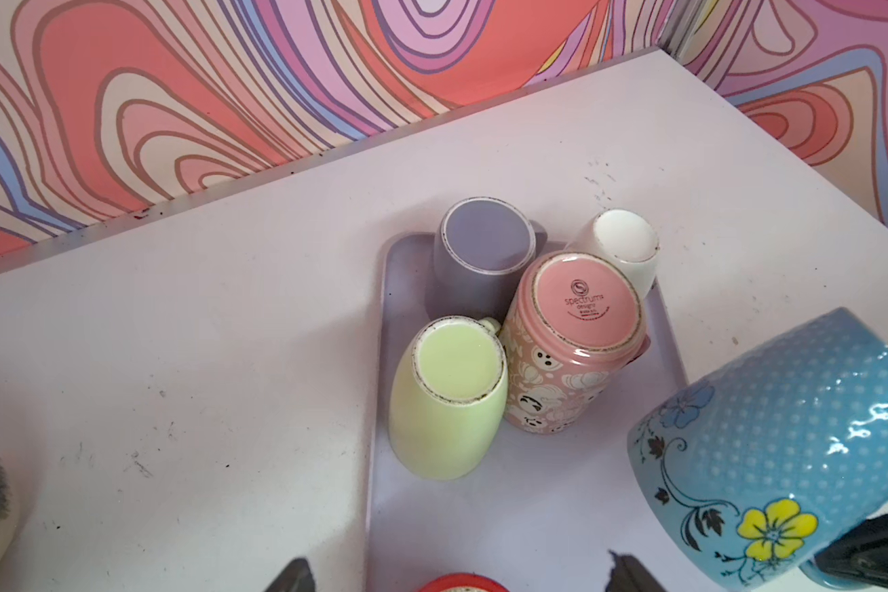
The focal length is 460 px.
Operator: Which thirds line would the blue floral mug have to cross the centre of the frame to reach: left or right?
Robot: left
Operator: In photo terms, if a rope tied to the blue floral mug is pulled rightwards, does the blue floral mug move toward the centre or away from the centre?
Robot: away from the centre
